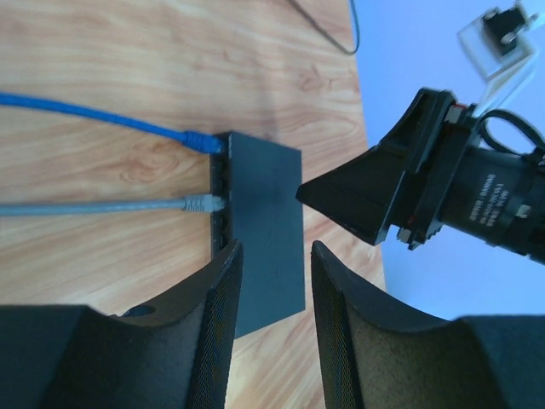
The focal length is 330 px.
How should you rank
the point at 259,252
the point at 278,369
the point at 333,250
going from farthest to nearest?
the point at 333,250, the point at 278,369, the point at 259,252

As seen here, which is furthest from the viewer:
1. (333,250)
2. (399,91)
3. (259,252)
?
(399,91)

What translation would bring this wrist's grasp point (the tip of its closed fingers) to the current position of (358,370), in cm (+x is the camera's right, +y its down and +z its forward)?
(1.7, 1.2, -8.4)

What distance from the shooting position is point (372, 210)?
8.70 inches

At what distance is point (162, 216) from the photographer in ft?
0.753

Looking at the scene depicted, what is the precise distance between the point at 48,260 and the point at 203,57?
0.184 m

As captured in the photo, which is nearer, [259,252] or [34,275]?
[34,275]

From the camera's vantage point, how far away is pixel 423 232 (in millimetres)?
207

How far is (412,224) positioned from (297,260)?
0.436 feet

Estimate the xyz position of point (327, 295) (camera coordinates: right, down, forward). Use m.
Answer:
(0.015, 0.027, 0.103)

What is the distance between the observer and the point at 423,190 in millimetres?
208

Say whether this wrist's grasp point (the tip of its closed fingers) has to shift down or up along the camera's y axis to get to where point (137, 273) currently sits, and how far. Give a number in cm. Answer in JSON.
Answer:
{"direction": "down", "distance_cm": 2.2}

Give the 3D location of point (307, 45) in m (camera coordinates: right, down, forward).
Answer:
(0.036, -0.194, 0.397)

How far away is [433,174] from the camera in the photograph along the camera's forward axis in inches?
7.91

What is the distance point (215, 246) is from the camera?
0.857ft

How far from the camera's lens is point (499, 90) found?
0.636ft

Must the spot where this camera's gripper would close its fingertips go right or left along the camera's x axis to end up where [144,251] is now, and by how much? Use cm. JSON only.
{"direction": "left", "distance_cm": 8.7}

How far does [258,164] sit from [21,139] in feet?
0.519

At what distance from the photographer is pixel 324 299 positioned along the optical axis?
0.357 feet

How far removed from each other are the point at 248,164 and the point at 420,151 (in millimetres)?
130

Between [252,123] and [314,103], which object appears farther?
[314,103]

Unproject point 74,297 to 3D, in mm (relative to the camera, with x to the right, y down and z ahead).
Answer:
(-113, 50, 182)

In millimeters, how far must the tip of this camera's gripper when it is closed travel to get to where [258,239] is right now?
125

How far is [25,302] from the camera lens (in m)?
0.166

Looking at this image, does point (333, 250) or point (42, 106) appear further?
point (333, 250)

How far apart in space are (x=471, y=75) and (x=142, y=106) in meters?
0.476

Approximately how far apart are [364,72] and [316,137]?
0.773 ft
